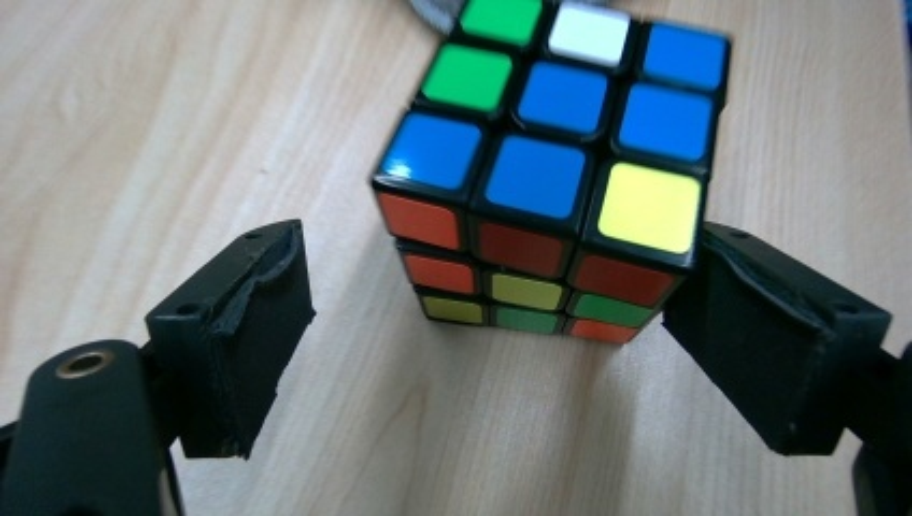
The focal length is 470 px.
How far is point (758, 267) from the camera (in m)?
0.074
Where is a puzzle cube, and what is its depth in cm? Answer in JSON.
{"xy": [543, 175], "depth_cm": 7.1}
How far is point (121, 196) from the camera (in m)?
0.148
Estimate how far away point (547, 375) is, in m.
0.121
